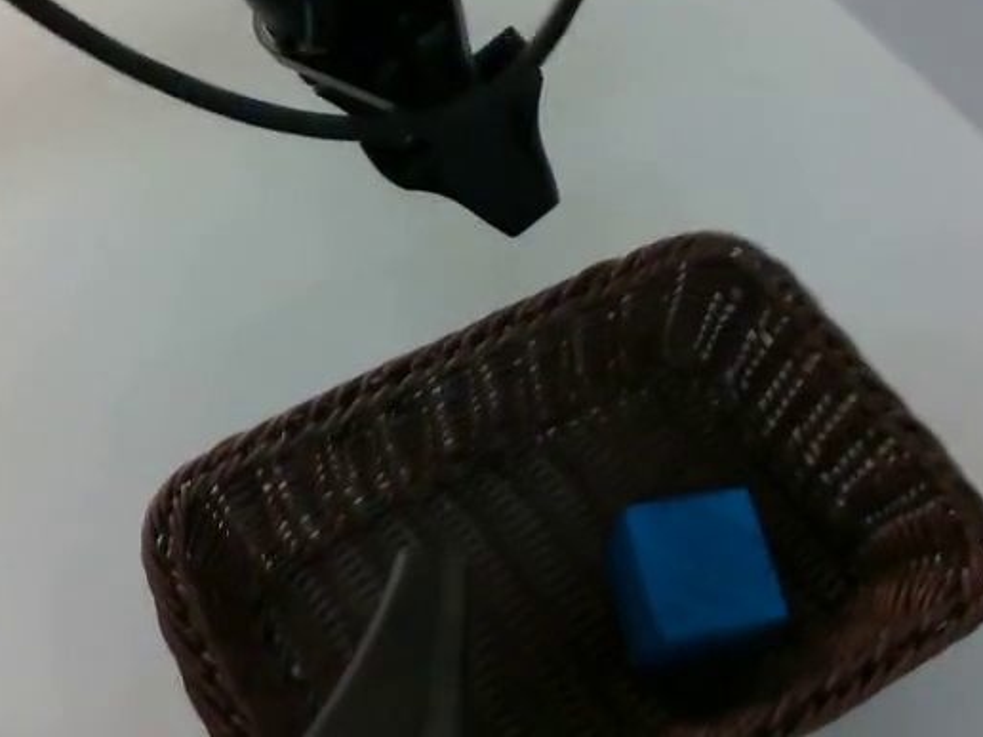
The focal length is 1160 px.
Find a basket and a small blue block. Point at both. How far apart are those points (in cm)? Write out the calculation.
Basket: pixel (682, 366), depth ≈ 53.6 cm
Small blue block: pixel (690, 564), depth ≈ 42.8 cm
Gap across the image ≈ 7.2 cm
Depth gap = 53.6 - 42.8 = 10.8 cm
Total distance = sqrt(gap across the image^2 + depth gap^2) = sqrt(7.2^2 + 10.8^2) = 13.0 cm
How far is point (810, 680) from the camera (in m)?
0.411
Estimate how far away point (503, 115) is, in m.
0.336
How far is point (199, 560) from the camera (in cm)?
43.6
